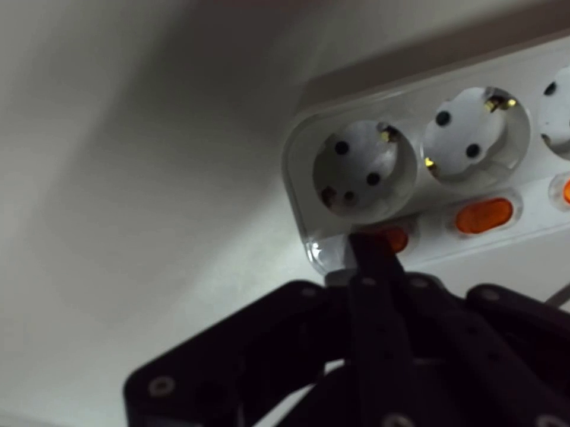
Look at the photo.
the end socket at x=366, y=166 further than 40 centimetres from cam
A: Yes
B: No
B
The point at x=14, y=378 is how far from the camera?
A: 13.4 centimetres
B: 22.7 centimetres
B
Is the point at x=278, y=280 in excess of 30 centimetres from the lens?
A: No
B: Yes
A
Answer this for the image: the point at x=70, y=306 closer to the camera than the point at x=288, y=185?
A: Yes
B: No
B
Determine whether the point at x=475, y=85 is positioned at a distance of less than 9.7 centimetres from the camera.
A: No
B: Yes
A
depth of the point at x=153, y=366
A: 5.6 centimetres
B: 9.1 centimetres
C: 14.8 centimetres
B
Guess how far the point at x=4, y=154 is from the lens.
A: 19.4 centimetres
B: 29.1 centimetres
A
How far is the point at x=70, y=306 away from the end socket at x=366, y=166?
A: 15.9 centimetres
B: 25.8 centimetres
A
